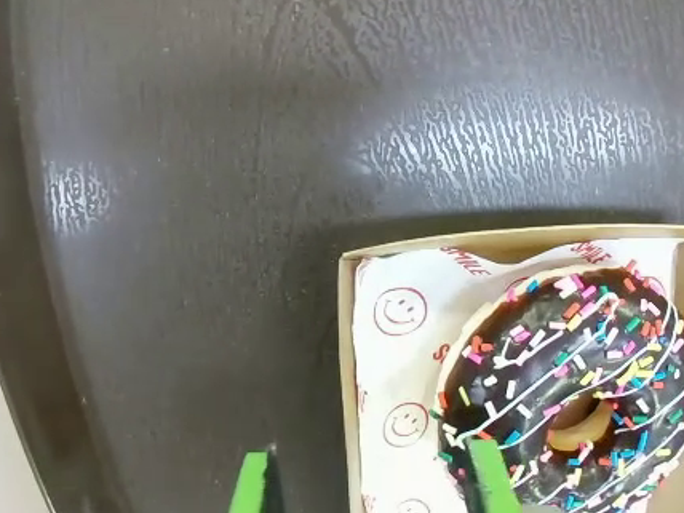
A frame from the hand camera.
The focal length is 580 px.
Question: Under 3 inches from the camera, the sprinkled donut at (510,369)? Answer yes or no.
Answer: No.

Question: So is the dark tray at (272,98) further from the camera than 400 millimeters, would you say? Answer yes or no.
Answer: No.

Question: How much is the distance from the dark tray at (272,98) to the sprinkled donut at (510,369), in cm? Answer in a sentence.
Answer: From the dark tray at (272,98) to the sprinkled donut at (510,369) it is 11.4 centimeters.

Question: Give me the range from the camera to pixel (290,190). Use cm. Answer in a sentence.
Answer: Pixel (290,190) sits 19.1 centimeters from the camera.

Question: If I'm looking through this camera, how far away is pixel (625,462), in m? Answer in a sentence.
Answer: The estimated depth of pixel (625,462) from the camera is 0.164 meters.

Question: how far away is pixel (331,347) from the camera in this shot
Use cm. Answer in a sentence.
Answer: In camera coordinates, pixel (331,347) has a depth of 20.3 centimeters.

